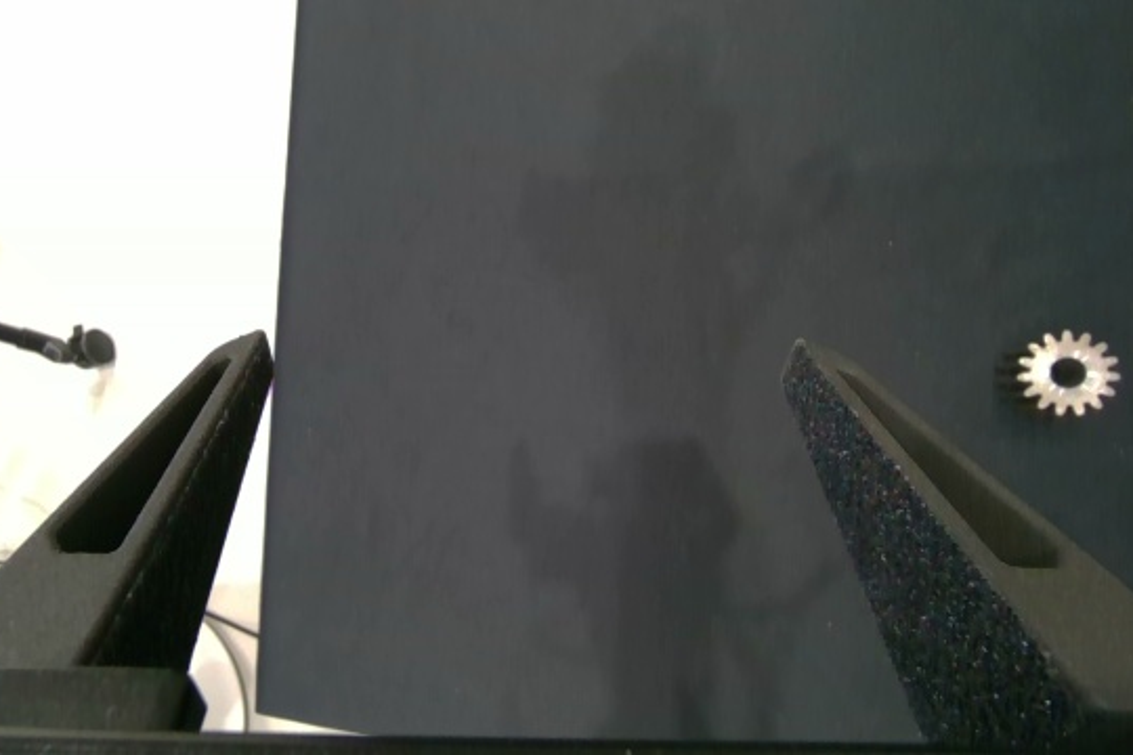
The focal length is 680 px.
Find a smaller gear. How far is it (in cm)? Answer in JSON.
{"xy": [1066, 374], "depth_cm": 33.9}
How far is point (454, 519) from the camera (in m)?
0.435
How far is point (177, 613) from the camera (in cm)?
8.1
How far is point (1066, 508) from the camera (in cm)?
35.0
